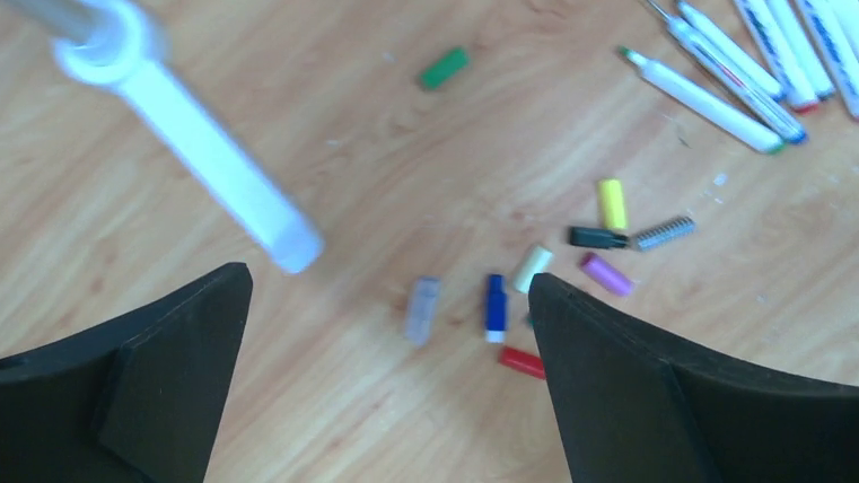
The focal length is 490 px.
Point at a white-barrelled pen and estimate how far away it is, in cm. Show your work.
Position in the image: (681, 88)
Edge pixels: (618, 50), (779, 150)
Span in the image = √((779 - 618)² + (150 - 50)²) = 190 px
True span ≈ 11.4 cm
Depth = focal length × true span / span in the image = 490 × 11.4 / 190 = 29.4 cm
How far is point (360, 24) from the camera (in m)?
0.310
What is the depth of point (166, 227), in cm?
32.4
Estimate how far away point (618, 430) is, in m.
0.090
